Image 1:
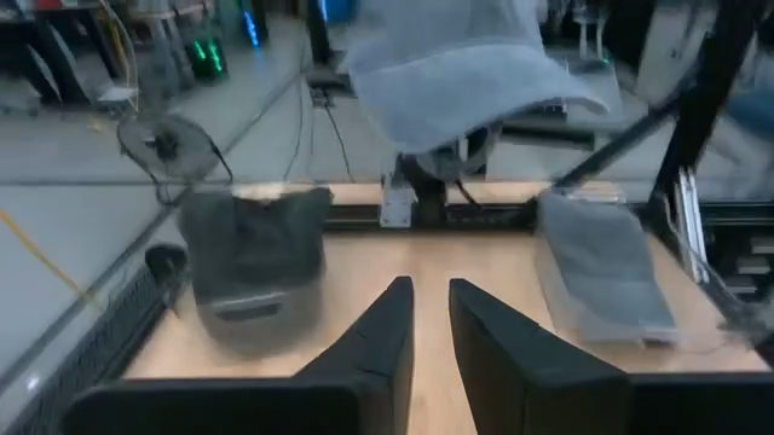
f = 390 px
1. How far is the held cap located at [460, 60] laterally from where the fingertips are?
Right 4.7 cm
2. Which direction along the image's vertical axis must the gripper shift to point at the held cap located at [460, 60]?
Up
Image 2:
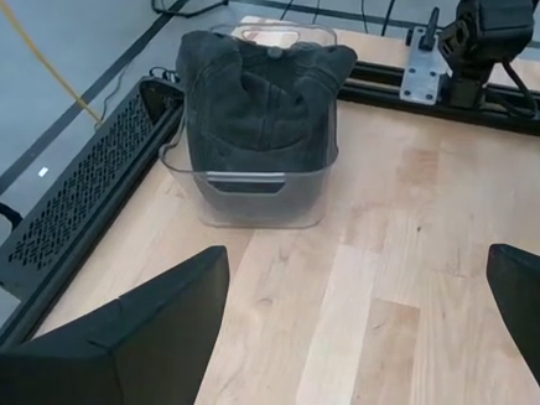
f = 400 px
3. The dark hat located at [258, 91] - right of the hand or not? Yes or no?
No
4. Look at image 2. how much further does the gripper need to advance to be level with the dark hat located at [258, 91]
32.9 cm
